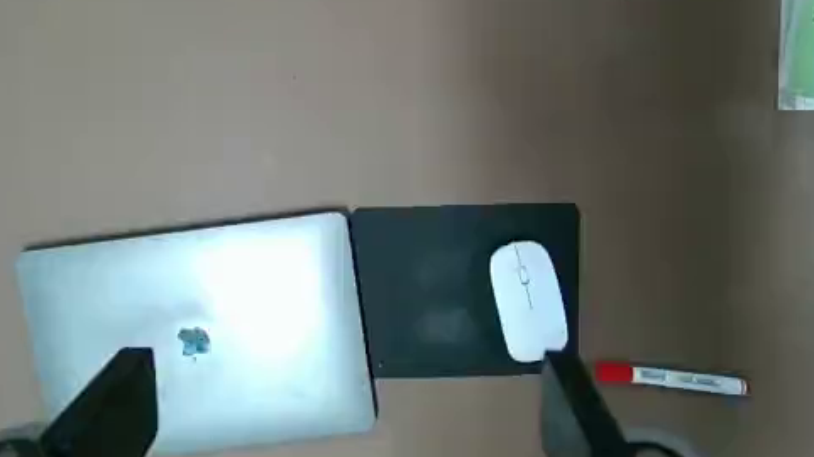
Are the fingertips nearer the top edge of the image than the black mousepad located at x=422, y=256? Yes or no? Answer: No.
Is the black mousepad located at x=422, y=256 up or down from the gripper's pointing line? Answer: Down.
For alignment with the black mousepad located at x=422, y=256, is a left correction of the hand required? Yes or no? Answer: No.
